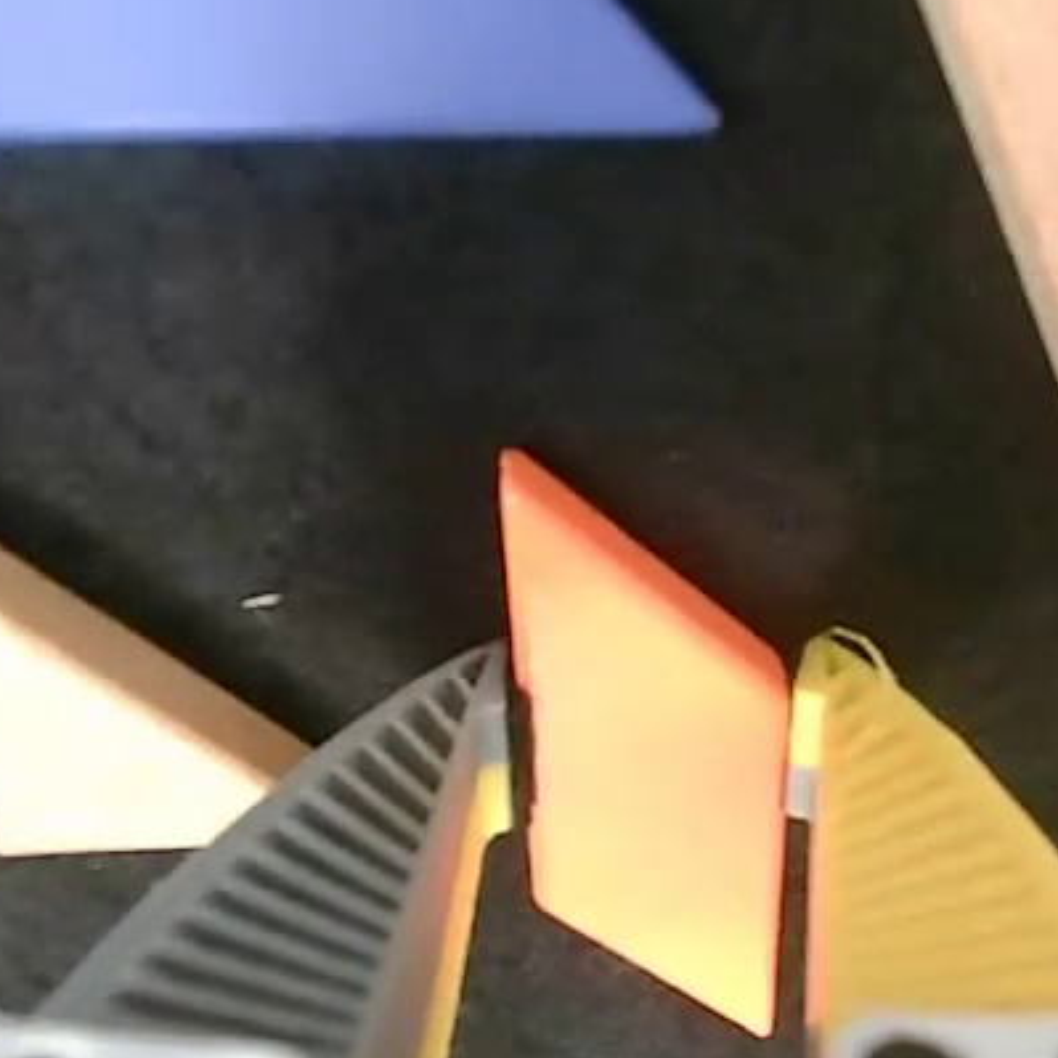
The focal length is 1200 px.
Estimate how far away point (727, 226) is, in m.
0.093
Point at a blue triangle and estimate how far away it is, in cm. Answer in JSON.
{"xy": [239, 9], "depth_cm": 7.7}
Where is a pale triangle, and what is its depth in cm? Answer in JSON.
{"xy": [41, 722], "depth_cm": 10.5}
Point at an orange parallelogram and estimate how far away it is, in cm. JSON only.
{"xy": [645, 815], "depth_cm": 11.7}
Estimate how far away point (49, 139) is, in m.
0.087
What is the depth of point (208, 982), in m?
0.081
